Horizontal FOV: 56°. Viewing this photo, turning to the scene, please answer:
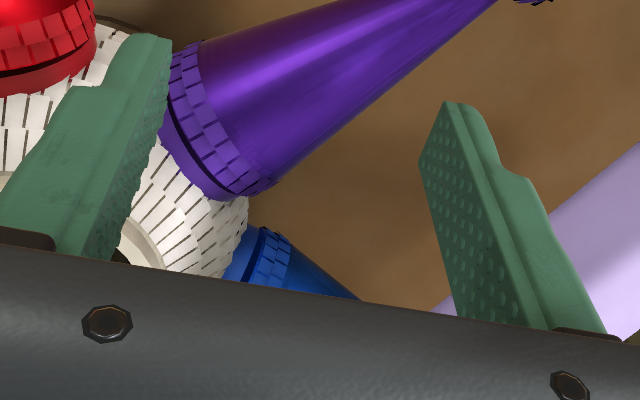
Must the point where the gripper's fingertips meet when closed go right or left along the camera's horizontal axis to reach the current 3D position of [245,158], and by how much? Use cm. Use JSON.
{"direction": "left", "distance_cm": 2.1}

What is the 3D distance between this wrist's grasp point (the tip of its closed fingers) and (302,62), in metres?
0.047

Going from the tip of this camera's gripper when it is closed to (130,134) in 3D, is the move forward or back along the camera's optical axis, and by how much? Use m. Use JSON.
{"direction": "back", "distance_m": 0.045}

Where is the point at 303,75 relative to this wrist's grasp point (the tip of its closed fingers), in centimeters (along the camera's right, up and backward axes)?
(-0.1, 1.6, -4.2)

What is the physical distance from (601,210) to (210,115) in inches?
11.53

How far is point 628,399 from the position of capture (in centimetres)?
6.8

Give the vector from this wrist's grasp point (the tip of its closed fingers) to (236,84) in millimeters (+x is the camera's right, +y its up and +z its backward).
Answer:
(-23, 14, -44)

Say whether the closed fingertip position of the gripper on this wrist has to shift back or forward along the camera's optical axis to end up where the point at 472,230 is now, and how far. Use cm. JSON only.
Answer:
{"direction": "back", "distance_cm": 3.1}

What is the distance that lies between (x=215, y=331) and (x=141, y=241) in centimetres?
14.0

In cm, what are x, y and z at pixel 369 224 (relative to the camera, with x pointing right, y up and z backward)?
(2.9, -1.4, -35.3)

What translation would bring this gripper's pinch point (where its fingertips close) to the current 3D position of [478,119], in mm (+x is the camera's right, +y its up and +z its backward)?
(42, -4, 6)

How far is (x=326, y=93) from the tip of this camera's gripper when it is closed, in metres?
0.047

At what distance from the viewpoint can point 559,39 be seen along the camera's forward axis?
1.027 ft

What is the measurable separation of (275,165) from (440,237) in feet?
0.286

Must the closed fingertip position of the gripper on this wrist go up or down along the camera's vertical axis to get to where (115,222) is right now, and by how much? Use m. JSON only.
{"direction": "down", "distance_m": 0.028}

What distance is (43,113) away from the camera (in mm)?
185

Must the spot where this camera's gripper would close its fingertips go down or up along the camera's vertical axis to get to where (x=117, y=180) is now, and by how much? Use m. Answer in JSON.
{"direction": "down", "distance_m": 0.021}

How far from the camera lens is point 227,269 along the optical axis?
9.37 inches

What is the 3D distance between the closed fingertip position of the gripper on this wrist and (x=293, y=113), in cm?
4.6

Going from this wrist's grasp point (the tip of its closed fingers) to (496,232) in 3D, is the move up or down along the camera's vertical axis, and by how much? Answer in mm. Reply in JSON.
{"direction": "down", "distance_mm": 30}
